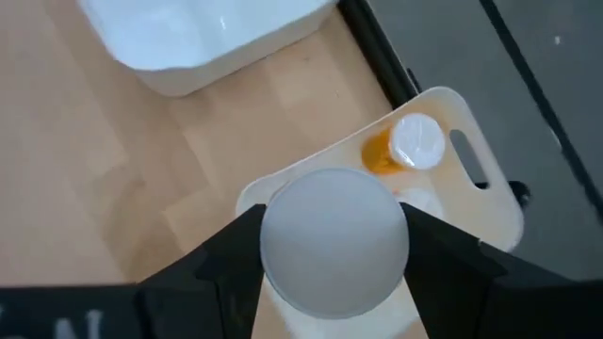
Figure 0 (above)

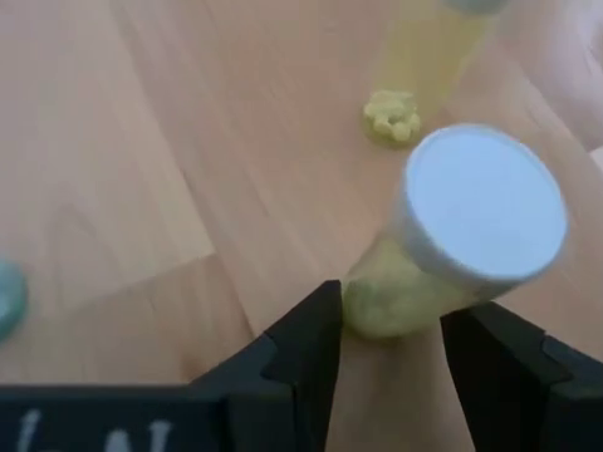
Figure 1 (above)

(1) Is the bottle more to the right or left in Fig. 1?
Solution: Right
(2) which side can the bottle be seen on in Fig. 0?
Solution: Right
